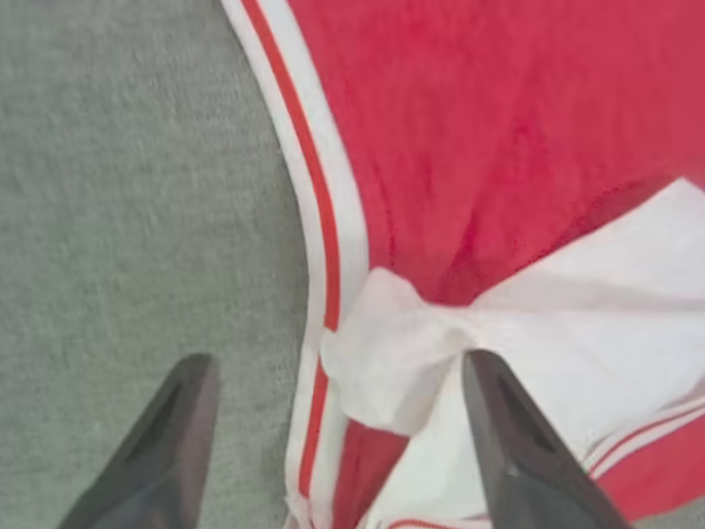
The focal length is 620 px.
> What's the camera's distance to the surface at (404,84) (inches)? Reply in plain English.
6.0 inches or so.
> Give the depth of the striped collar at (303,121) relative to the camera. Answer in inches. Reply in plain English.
I'd estimate 5.8 inches.
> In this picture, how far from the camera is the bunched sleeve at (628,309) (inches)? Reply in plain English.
6.2 inches, roughly.
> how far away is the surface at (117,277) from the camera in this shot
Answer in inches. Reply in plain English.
Maybe 5.7 inches.
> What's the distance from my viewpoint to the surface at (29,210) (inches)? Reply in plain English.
About 5.5 inches from the camera.
